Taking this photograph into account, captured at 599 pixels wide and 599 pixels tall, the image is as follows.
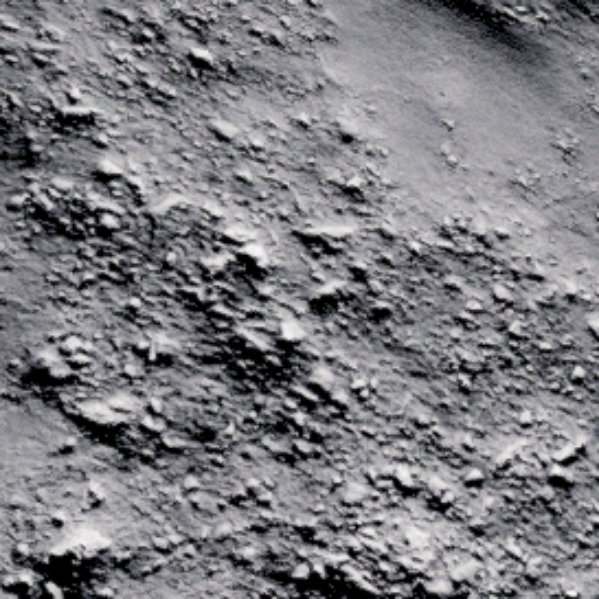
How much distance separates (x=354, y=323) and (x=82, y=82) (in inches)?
49.9

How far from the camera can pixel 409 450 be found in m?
2.17

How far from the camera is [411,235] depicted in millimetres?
2604

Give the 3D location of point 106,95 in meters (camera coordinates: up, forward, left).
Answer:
(0.71, 2.47, 0.67)

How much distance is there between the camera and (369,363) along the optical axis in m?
2.28

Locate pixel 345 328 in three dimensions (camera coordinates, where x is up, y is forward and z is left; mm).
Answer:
(-96, 2315, -153)

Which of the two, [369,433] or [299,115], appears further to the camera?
[299,115]

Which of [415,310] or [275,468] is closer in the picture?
[275,468]

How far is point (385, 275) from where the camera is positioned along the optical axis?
2474mm

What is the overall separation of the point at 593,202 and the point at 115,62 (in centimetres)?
204

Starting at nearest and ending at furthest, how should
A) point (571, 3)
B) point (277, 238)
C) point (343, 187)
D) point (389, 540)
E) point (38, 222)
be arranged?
1. point (389, 540)
2. point (38, 222)
3. point (277, 238)
4. point (343, 187)
5. point (571, 3)

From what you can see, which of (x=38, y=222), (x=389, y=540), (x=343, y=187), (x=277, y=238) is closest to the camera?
(x=389, y=540)

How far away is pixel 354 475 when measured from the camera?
2069 millimetres

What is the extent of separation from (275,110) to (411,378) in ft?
3.78

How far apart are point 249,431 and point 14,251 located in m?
0.87

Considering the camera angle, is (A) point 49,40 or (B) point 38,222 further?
(A) point 49,40

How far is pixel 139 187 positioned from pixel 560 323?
63.2 inches

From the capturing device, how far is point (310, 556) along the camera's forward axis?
1909 mm

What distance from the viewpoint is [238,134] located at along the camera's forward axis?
2.58 m

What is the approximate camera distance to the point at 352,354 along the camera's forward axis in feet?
7.45

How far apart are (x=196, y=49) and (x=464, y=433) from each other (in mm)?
1737

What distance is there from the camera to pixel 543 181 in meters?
2.99

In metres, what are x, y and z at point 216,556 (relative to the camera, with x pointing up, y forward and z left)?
(-0.68, 1.83, 0.22)
